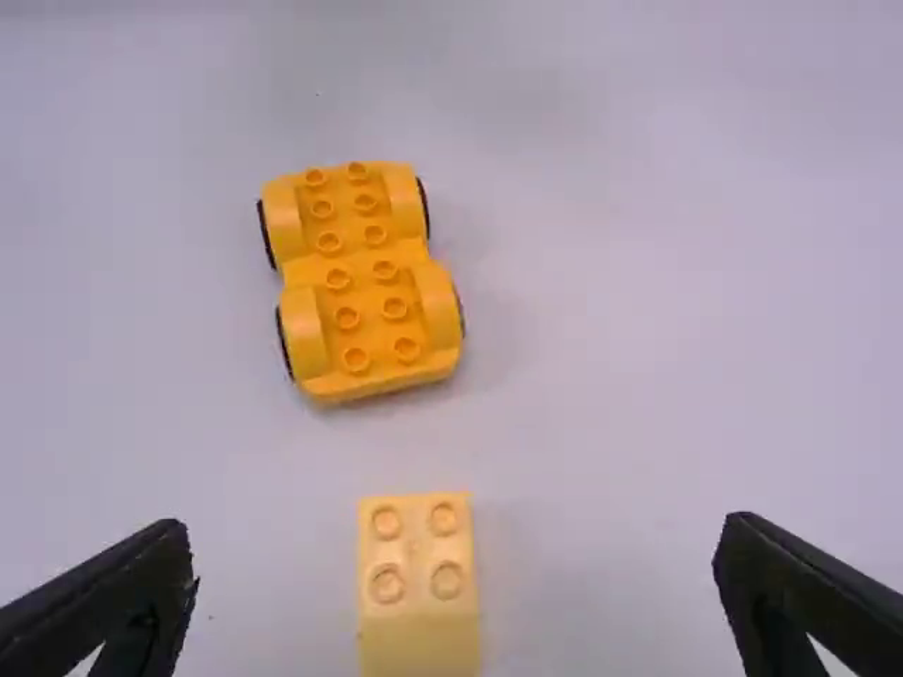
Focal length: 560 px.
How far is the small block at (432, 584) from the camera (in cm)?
14.8
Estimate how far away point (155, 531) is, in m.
0.086
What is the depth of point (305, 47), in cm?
28.2
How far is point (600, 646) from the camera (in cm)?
15.9
